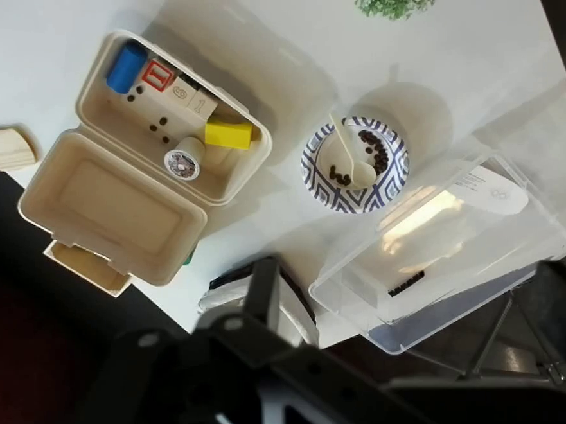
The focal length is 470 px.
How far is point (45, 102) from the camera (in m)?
0.664
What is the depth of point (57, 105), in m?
0.666
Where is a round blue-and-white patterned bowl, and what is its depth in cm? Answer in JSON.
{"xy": [350, 201], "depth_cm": 70.4}
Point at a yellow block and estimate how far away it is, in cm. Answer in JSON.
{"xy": [230, 135], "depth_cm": 64.0}
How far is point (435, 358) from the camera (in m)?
1.878
